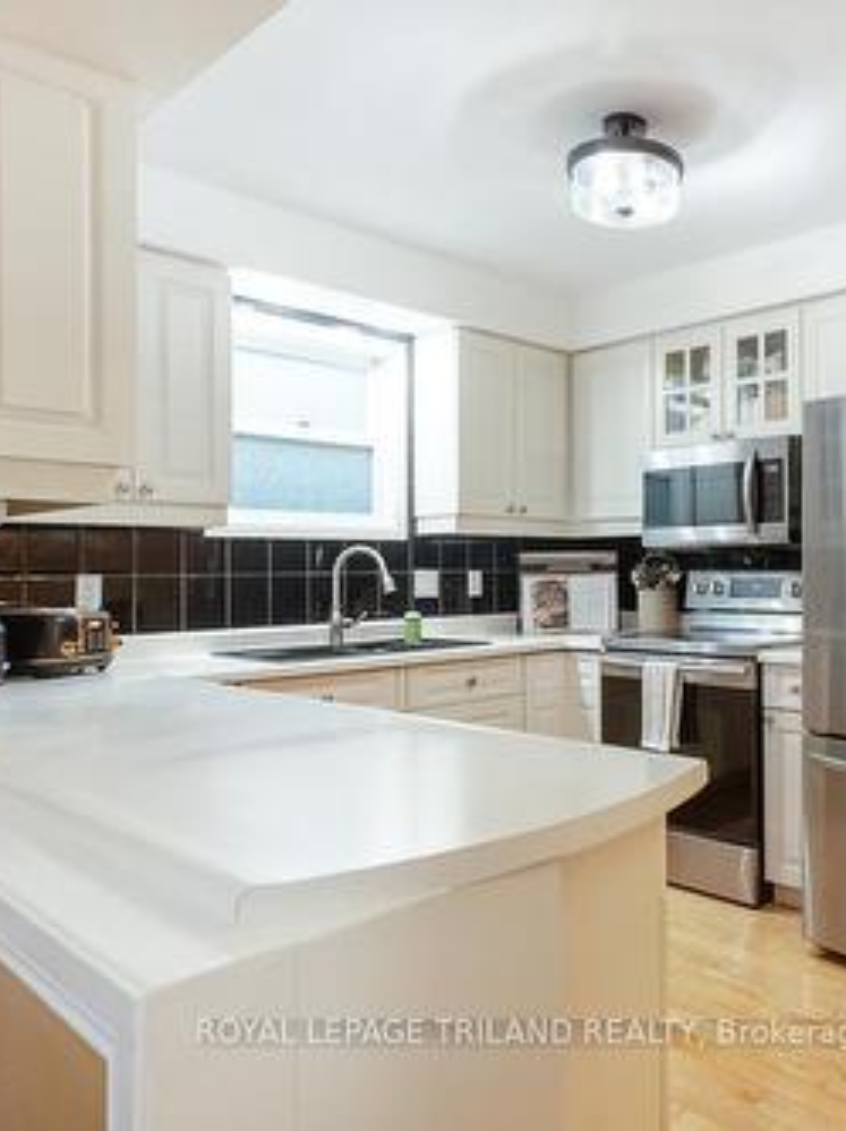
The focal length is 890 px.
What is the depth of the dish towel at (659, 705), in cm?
327.1
